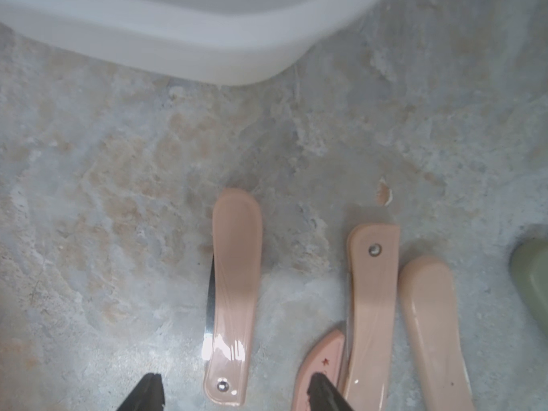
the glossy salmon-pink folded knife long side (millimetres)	102
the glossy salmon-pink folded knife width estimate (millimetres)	23
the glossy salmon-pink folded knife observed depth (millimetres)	128
